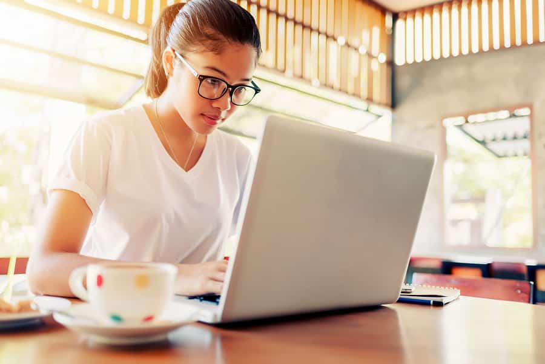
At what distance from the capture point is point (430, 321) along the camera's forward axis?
0.76 m

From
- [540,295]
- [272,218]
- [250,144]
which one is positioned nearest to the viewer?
[272,218]

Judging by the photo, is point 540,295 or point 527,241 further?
point 527,241

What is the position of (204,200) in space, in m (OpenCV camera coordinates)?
(-0.17, 0.05, 1.26)

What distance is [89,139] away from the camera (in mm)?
1109

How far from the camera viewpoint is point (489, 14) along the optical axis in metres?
4.92

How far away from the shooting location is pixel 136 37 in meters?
3.40

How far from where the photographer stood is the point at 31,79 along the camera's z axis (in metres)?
3.05

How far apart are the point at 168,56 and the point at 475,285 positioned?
114 cm

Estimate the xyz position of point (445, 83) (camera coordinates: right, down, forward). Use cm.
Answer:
(188, -106, 530)

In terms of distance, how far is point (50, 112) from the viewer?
3.25 m

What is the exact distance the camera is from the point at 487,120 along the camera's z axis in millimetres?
5047

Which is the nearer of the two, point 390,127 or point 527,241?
point 527,241

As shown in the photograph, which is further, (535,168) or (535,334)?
(535,168)

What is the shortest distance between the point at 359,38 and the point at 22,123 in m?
3.51

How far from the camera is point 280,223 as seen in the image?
643 mm

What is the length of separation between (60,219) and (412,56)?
5230 millimetres

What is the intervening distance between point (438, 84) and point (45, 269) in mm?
5161

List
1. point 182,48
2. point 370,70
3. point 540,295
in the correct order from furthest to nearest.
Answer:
point 370,70, point 540,295, point 182,48

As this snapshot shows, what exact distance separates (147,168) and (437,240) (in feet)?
14.9

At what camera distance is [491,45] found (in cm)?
496

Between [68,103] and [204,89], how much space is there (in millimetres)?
2494

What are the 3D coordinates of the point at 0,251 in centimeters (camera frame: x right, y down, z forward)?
(-150, 38, 270)
